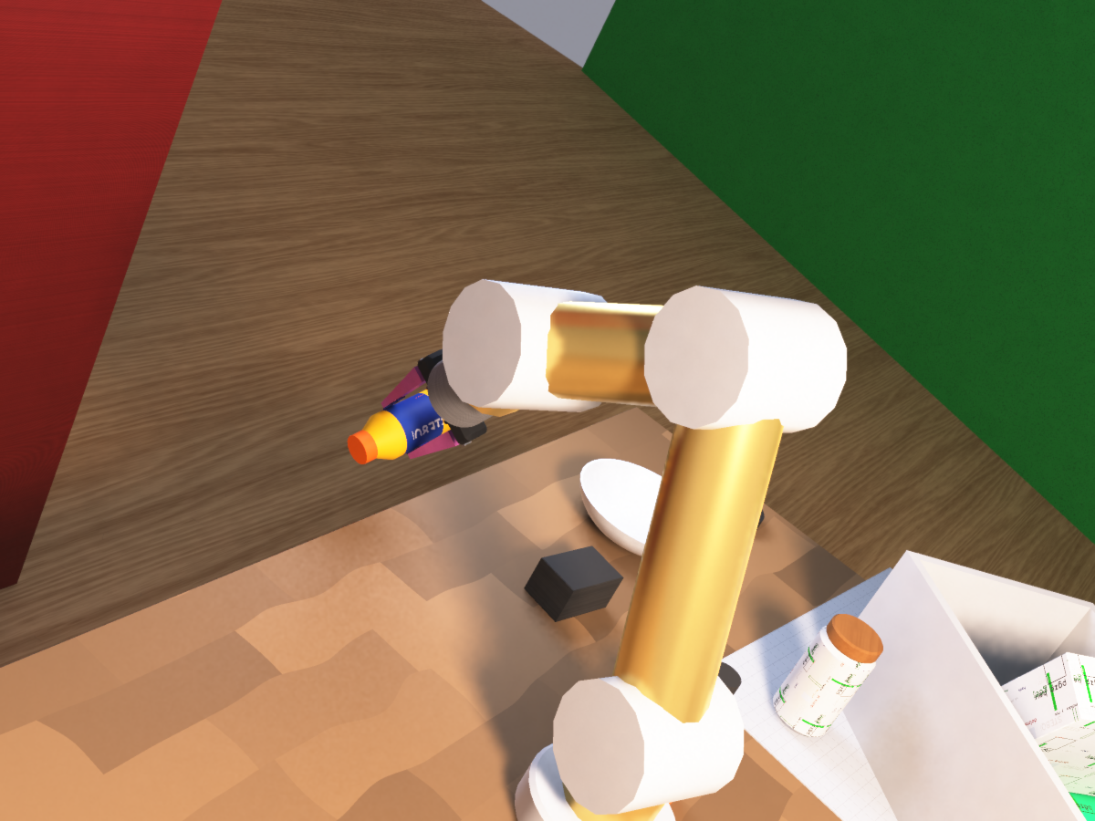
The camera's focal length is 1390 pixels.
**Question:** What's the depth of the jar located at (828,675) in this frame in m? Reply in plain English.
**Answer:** Estimated at 1.3 meters.

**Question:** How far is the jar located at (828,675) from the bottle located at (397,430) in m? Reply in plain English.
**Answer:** They're about 0.5 meters apart.

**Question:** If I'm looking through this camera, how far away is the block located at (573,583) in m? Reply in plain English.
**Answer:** 1.3 meters.

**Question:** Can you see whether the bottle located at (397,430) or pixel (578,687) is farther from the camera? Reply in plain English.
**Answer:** The bottle located at (397,430) is the farther one.

